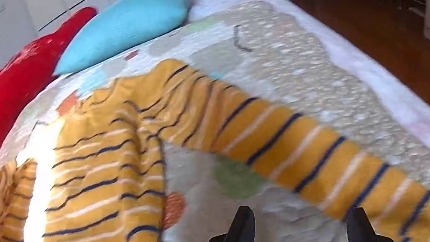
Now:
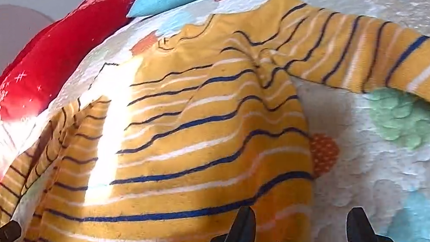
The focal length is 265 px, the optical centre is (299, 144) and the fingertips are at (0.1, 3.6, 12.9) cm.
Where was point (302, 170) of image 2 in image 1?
[149, 224]
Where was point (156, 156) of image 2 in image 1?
[70, 214]
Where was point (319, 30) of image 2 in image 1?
[186, 96]
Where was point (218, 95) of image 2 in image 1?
[107, 163]
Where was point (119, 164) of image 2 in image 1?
[47, 220]
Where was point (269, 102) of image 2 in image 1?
[142, 166]
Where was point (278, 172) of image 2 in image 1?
[134, 225]
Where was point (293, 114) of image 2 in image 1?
[154, 178]
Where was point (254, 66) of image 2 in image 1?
[134, 135]
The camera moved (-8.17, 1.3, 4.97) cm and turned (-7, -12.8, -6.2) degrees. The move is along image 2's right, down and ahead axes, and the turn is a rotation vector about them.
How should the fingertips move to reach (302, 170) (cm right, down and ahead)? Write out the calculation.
Match in image 1: (149, 224)
Lens distortion: too large to triangulate
Depth ≈ 15.6 cm
Right of the camera = (x - centre x) * depth / focal length = (302 - 299) * 15.6 / 265 = 0.2 cm
Down from the camera = (y - centre y) * depth / focal length = (170 - 144) * 15.6 / 265 = 1.5 cm
From the fingertips = (right, down, depth) - fingertips = (0.2, 1.5, 15.6) - (0.1, 3.6, 12.9) = (0.1, -2.1, 2.7) cm
Would the fingertips close on that exact spot? no
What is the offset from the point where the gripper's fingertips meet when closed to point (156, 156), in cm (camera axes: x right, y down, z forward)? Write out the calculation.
Match in image 1: (70, 214)
Lens distortion: too large to triangulate
Depth ≈ 21.5 cm
Right of the camera ≈ -13.0 cm
Down from the camera ≈ 1.1 cm
From the fingertips = (right, down, depth) - fingertips = (-13.0, 1.1, 21.5) - (0.1, 3.6, 12.9) = (-13.1, -2.5, 8.6) cm
Would the fingertips close on that exact spot? no
